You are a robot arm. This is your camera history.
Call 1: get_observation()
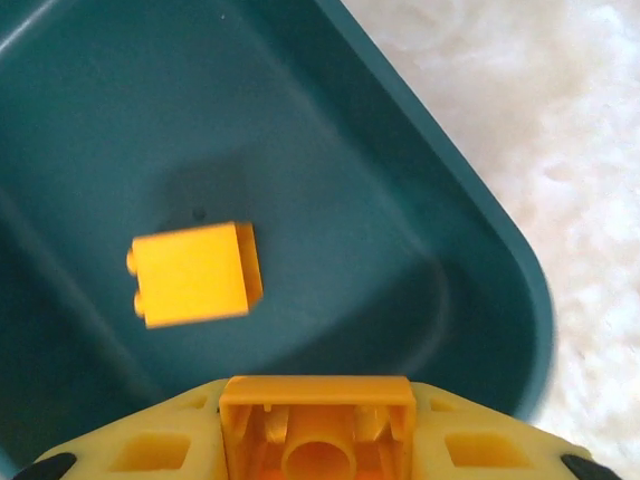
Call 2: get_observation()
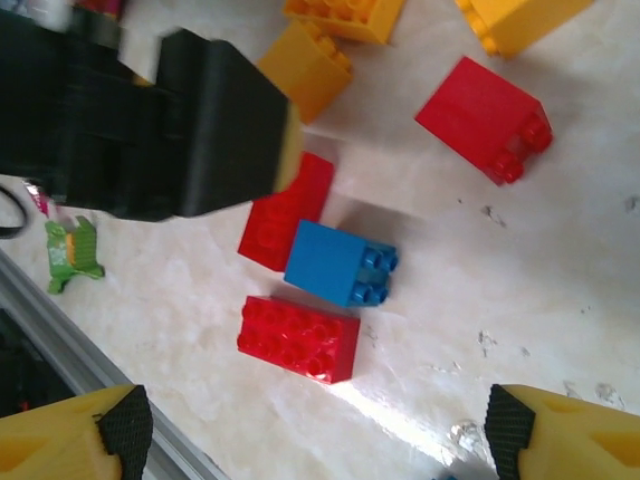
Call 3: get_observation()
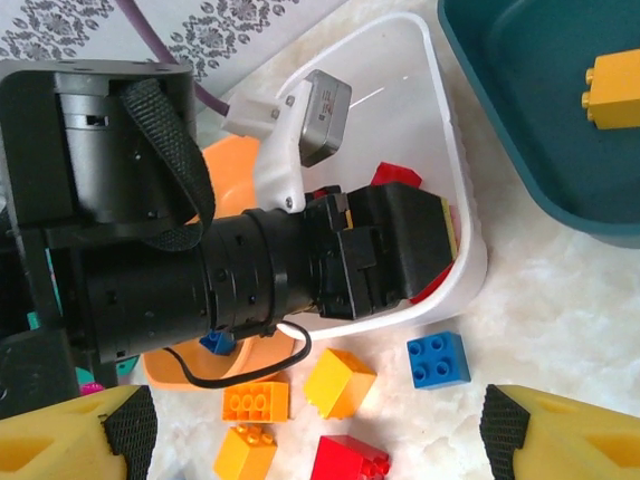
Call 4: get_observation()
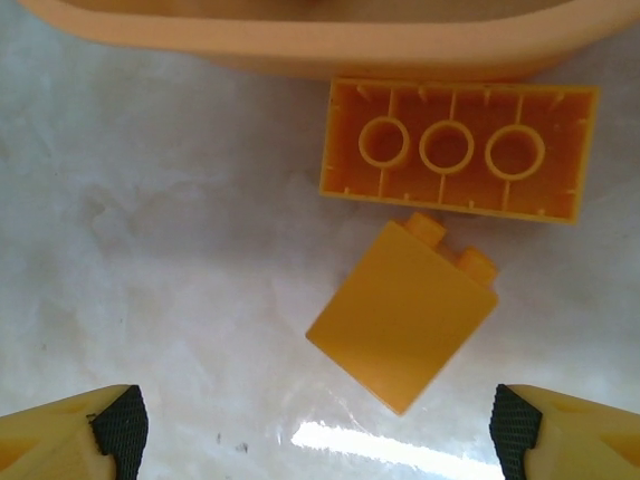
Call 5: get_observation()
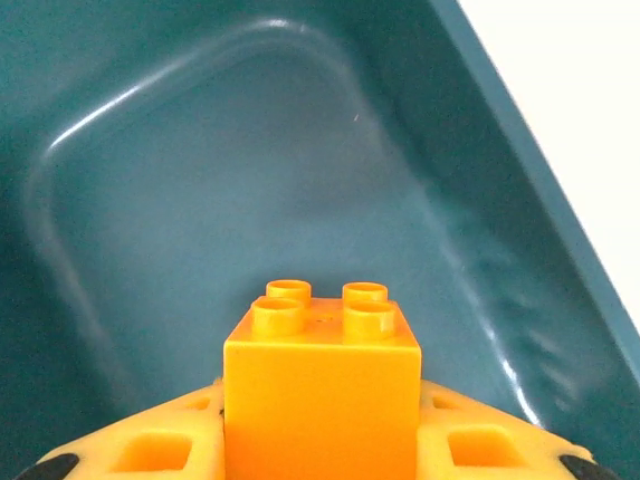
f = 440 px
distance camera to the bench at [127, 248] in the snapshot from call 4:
17 cm.
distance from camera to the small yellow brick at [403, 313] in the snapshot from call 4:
11 cm.
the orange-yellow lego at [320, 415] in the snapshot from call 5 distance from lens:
7 cm.
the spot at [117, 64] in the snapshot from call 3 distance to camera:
16 cm.
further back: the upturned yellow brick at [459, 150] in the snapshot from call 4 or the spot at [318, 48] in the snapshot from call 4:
The upturned yellow brick at [459, 150] in the snapshot from call 4.
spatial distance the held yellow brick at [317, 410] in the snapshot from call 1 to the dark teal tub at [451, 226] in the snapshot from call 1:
9 cm.
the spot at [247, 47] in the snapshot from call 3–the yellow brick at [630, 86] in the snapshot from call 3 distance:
44 cm.
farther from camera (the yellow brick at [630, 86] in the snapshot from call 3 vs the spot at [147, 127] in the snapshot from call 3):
The yellow brick at [630, 86] in the snapshot from call 3.
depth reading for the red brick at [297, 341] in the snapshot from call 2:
22 cm.
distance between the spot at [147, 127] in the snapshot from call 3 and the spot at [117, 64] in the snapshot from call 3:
3 cm.
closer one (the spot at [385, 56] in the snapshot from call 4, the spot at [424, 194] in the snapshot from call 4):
The spot at [385, 56] in the snapshot from call 4.
